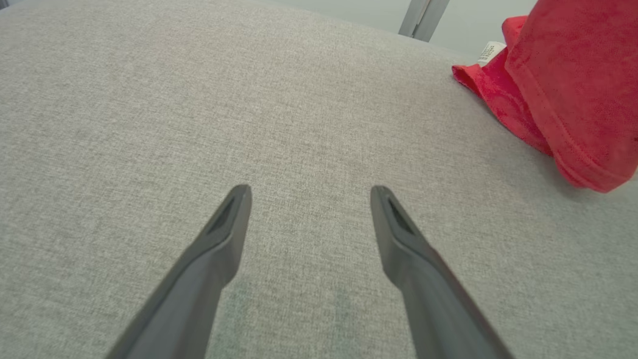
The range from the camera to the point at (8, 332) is 103 millimetres.
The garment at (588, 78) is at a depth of 204 millimetres.
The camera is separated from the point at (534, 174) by 232 millimetres.
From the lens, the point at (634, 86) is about 181 millimetres away.
